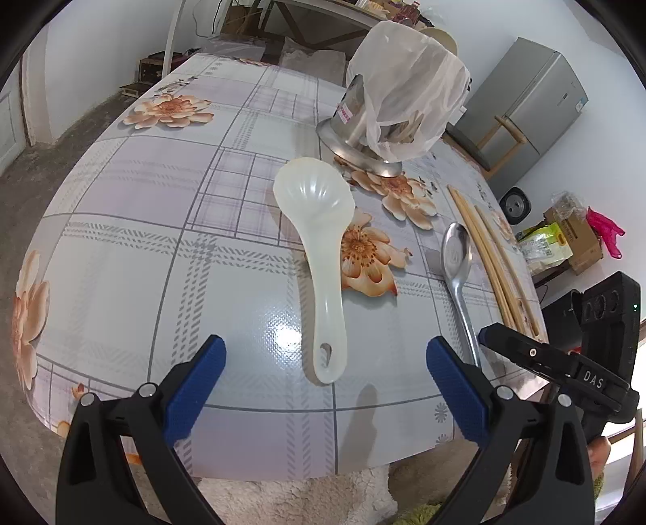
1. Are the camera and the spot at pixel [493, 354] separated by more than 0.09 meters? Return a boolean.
true
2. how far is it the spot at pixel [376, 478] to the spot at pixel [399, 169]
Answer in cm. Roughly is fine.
around 32 centimeters
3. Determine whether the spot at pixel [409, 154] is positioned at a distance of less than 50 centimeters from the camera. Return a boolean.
true
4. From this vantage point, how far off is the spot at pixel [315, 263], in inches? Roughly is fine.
around 6 inches
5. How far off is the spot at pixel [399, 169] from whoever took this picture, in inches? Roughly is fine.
around 11 inches
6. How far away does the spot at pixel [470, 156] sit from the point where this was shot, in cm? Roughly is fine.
around 101 centimeters
